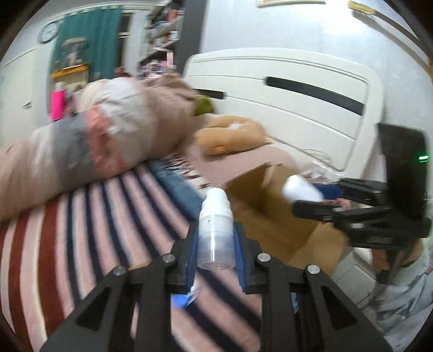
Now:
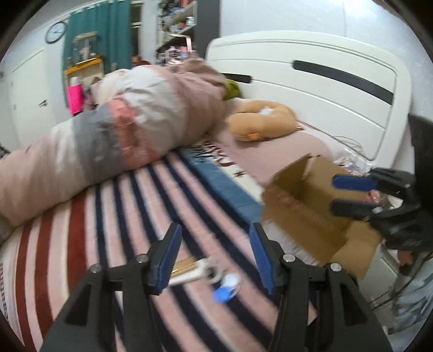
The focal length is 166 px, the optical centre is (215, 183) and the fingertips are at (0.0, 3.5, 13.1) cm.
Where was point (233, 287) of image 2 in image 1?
[192, 293]
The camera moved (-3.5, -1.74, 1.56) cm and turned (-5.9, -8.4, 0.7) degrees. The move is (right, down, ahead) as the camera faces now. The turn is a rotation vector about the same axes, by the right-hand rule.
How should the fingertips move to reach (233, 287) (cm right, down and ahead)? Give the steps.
Match in image 1: (192, 293)
Lens distortion: too large to triangulate
Depth ≈ 25.6 cm
Right of the camera ≈ 3.2 cm
Down from the camera ≈ 18.7 cm
From the fingertips = (right, down, depth) - fingertips = (3.2, 18.7, 25.6) - (0.0, 3.5, 13.1) = (3.2, 15.2, 12.5) cm
Would closing now pinch that exact spot? no
